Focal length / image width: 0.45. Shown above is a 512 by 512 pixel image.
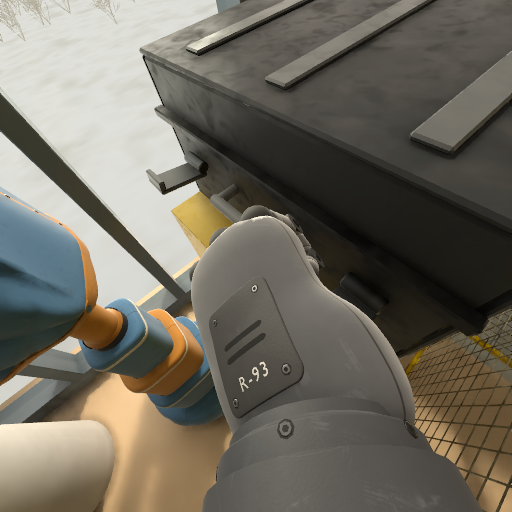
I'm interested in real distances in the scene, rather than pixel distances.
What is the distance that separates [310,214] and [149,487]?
1761 mm

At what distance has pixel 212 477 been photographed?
1.292 metres

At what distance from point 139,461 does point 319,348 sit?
183.3cm

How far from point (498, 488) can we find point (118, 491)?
187.0 centimetres

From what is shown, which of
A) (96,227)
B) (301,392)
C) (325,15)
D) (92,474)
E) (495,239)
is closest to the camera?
(301,392)

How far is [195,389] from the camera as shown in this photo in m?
1.156

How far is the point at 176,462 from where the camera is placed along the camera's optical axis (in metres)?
1.345

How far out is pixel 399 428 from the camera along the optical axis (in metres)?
0.057

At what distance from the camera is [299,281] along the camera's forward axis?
0.090 m

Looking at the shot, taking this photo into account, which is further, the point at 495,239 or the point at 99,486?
the point at 99,486

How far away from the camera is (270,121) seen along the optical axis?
22.7 centimetres

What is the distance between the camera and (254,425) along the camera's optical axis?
0.064 m

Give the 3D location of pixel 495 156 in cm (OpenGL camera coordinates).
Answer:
(15.1, 6.3, -15.5)

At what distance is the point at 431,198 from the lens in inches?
6.14

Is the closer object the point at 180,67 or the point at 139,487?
the point at 180,67

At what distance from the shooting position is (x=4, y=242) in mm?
367

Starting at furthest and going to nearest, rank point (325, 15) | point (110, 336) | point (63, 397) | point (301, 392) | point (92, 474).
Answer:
point (63, 397) → point (92, 474) → point (110, 336) → point (325, 15) → point (301, 392)

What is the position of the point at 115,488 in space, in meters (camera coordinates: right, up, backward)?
(-0.752, -1.245, -1.319)

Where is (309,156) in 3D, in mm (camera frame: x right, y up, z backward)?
(47, 87, -215)

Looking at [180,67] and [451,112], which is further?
[180,67]

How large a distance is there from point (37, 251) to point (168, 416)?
1.239 metres

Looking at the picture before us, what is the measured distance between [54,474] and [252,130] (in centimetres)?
155.9

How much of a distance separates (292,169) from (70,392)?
2033mm
